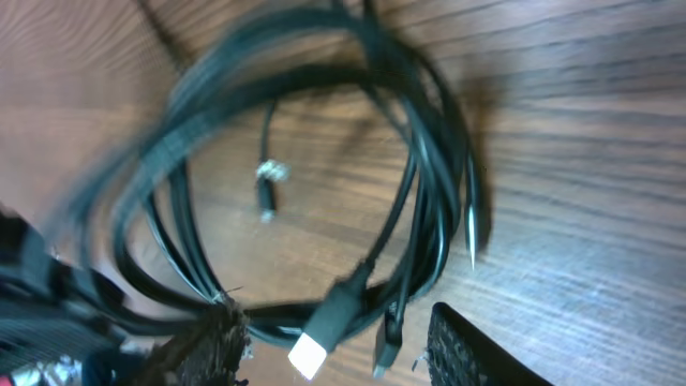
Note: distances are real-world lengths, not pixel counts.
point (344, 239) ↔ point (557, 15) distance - 15 cm
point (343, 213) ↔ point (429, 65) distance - 10 cm
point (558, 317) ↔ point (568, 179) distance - 6 cm
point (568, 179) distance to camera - 13 cm
